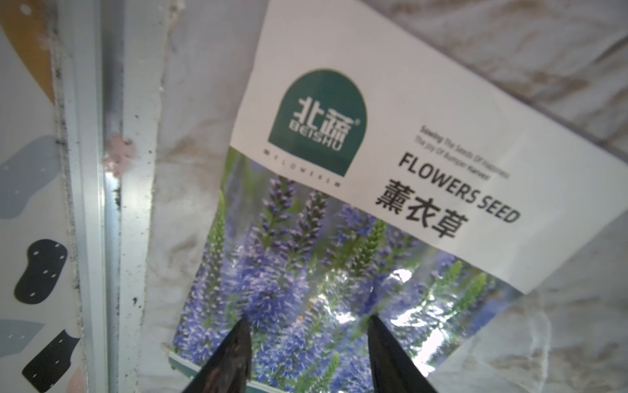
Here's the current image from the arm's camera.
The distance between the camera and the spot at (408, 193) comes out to 6.8 centimetres.
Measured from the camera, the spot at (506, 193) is 6.6 centimetres away.
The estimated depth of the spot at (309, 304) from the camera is 9.0 centimetres.
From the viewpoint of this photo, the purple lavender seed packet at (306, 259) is 8.1 centimetres away.
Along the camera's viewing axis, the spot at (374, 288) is 8.4 centimetres out.
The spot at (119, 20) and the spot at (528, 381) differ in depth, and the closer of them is the spot at (119, 20).
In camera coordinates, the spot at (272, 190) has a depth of 7.3 centimetres.
